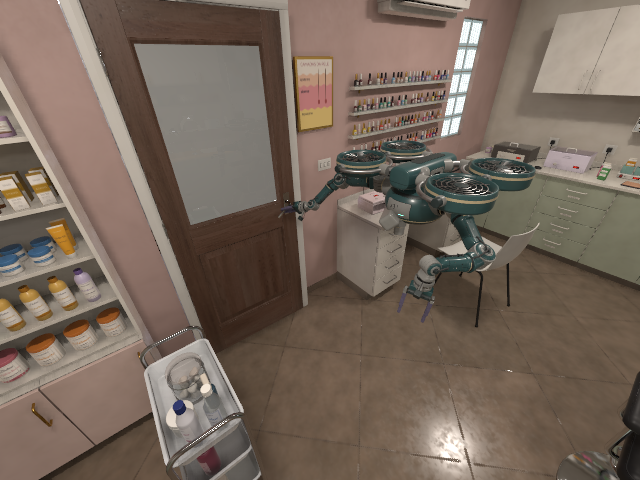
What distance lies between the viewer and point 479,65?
273.5 centimetres

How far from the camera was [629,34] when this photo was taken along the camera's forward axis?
83.25 inches

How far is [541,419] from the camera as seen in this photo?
1.577 m

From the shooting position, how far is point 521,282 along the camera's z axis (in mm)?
2569

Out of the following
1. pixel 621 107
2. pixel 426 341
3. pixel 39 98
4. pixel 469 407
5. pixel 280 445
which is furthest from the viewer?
pixel 621 107

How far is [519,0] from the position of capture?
2.705 m

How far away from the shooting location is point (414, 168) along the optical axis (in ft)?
3.719

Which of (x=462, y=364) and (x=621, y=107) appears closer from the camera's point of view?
(x=462, y=364)

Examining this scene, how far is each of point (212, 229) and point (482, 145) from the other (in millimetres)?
3468

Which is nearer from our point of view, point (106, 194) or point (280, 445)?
point (106, 194)

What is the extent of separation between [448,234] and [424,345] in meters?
1.243

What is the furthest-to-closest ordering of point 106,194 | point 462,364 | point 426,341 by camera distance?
point 426,341 > point 462,364 > point 106,194

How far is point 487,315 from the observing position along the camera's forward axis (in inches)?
88.27

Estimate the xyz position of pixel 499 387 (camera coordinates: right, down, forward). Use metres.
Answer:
(1.142, 0.938, 1.740)

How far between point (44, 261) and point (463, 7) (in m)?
2.921

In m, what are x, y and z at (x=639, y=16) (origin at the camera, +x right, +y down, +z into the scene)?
(2.396, -1.676, 2.051)

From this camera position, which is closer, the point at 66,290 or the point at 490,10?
the point at 66,290

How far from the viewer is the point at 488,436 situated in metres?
1.512

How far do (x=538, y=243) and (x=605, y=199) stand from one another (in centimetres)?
66.4

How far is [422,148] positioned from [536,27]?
264.7 centimetres

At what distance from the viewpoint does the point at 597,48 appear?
2264mm

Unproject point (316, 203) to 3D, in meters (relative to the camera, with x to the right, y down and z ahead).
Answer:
(-0.021, -0.214, 1.603)

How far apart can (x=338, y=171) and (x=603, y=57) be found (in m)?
2.739
